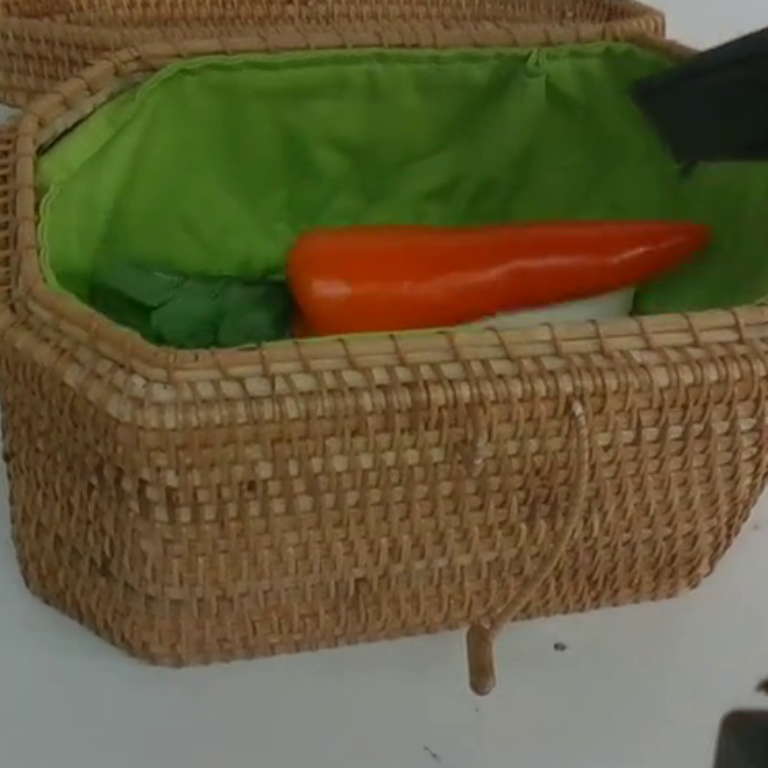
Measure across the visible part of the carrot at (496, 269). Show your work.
Actual size ≈ 14.4 cm
Edge pixels: (288, 284), (690, 256)
Size in pixels = √((690 - 288)² + (284 - 256)²) = 403 px
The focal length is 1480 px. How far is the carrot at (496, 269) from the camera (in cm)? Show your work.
Distance from the camera = focal length × actual size / size in pixels = 1480 × 14.4 / 403 = 52.9 cm
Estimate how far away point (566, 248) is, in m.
0.512
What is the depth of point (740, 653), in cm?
50.0
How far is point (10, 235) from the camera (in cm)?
43.2
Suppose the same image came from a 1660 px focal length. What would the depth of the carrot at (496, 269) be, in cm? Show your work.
Distance from the camera = focal length × actual size / size in pixels = 1660 × 14.4 / 403 = 59.3 cm
